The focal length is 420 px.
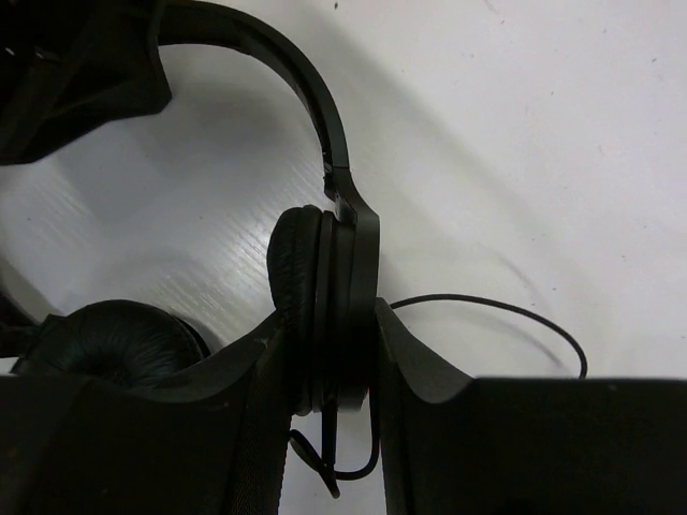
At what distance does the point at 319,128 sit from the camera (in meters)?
0.162

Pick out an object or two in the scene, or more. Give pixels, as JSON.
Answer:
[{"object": "thin dark cord", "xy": [516, 310]}]

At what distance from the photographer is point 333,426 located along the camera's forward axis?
136 mm

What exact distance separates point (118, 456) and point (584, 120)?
0.771 ft

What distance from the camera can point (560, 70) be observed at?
211 mm

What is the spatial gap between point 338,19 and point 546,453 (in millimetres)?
214

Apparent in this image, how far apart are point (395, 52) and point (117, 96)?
0.408ft

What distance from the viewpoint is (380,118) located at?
0.651 ft

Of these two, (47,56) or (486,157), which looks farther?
(486,157)

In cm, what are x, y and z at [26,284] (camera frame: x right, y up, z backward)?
(-13.7, -1.3, -17.5)

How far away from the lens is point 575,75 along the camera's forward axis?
0.211m

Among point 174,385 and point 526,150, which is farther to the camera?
point 526,150

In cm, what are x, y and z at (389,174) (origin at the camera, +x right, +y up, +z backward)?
(1.7, 3.7, -19.6)

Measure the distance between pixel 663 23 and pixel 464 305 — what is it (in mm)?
186

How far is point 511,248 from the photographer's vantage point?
19.9 cm

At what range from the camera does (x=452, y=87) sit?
20.4 centimetres

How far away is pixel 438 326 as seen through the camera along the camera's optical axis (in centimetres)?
19.1
